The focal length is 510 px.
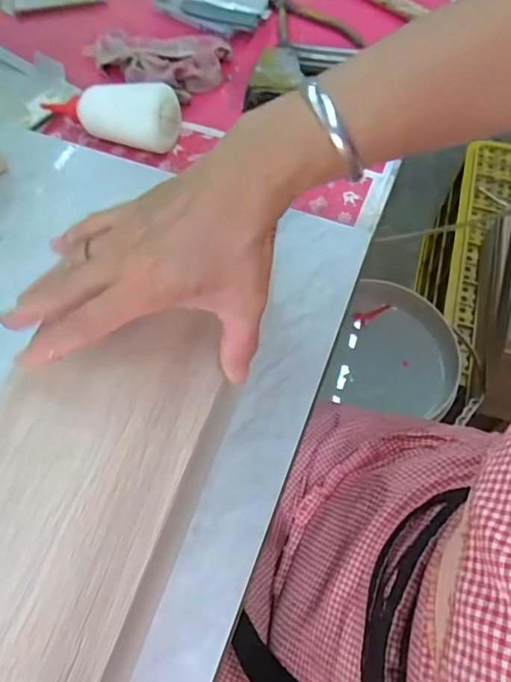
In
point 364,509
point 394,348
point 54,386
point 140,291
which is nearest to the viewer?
point 140,291

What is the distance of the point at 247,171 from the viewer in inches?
10.01

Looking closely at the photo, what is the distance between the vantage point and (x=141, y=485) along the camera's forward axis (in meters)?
0.286

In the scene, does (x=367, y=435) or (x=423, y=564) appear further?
(x=367, y=435)

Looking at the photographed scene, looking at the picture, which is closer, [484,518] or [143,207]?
[484,518]

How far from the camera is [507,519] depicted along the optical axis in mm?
190

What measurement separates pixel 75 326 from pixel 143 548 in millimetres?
125

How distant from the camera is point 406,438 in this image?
0.477m

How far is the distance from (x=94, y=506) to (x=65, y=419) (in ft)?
0.179

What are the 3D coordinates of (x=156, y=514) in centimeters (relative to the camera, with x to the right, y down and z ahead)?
(-5.4, 9.5, 27.9)

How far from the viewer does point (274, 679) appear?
0.365 meters

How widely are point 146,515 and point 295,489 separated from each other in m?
0.243

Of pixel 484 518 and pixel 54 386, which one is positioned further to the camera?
pixel 54 386

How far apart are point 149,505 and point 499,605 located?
6.95 inches

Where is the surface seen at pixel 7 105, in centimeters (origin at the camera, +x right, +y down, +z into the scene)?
(-28.7, -27.2, 59.0)

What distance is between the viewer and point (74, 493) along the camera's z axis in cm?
28.3

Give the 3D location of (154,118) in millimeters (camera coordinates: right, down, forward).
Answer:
(-100, -219, 501)

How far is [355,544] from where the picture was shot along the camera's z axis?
0.390 m

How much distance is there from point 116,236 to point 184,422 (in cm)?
11.6

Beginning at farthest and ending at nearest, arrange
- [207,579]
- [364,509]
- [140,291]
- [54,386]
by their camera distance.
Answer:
[364,509]
[207,579]
[54,386]
[140,291]

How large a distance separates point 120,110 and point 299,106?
0.313m

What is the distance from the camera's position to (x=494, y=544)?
186 millimetres

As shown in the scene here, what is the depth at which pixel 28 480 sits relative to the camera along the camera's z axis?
0.936ft
